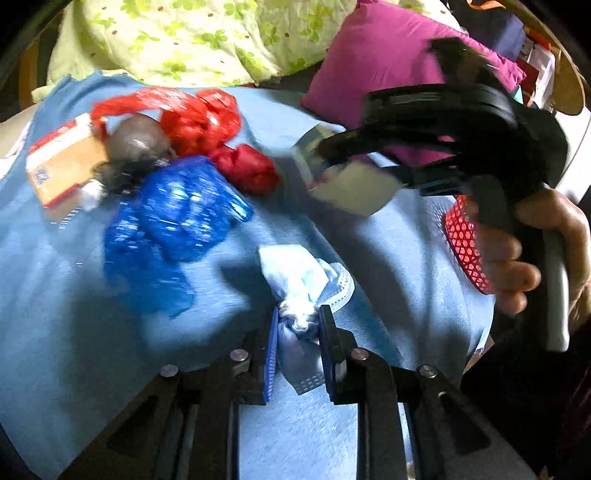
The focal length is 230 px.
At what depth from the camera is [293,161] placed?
0.255 metres

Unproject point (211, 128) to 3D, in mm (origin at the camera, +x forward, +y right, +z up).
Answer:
(153, -67, 100)

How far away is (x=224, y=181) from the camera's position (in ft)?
0.479

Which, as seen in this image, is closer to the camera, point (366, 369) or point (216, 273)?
point (366, 369)

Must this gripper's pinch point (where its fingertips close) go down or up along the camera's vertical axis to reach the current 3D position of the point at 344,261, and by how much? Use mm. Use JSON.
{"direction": "up", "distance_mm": 28}

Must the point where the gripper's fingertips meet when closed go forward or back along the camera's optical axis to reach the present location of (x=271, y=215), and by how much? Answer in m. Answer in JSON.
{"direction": "forward", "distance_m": 0.062}

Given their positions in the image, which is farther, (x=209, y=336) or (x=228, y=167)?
(x=228, y=167)

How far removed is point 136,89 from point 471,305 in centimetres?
76.8

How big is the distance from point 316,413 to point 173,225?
0.473ft

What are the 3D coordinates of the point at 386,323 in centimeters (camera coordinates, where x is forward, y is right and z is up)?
(17.0, 7.5, -5.7)

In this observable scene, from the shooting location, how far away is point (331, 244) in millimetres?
197

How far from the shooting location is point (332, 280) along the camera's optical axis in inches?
5.35

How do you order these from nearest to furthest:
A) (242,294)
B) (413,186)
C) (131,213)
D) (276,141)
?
(131,213)
(242,294)
(413,186)
(276,141)

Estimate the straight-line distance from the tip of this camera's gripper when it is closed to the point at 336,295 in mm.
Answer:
27

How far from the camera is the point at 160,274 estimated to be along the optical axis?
0.385ft

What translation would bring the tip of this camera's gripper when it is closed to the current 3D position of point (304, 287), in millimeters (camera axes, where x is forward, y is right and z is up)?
(-9, 5, 16)

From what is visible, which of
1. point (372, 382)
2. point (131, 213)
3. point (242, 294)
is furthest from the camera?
point (242, 294)

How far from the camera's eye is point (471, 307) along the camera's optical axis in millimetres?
225

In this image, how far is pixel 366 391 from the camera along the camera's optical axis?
5.7 cm

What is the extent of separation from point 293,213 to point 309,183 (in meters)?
0.042

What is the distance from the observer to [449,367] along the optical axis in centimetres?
16.0

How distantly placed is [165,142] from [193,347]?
0.136 m

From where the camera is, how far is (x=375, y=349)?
0.489 feet

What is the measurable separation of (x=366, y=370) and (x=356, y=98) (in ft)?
1.477

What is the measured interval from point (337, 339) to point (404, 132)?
11.5 cm

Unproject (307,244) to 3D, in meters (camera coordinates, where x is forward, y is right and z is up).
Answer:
(0.183, 0.010, 0.008)
